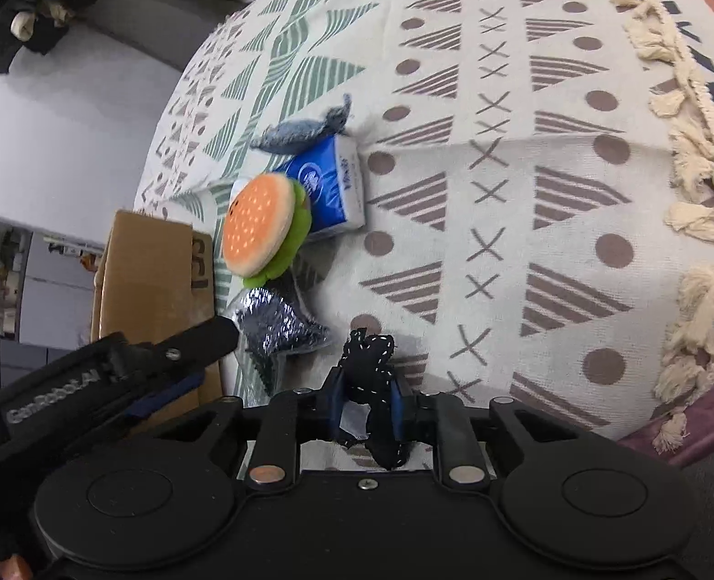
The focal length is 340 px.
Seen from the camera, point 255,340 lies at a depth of 18.7cm.
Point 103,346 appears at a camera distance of 8.1cm.
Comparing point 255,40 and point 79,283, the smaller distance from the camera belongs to point 255,40.
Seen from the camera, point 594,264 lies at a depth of 11.1cm.
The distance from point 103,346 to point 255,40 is 44.6cm.
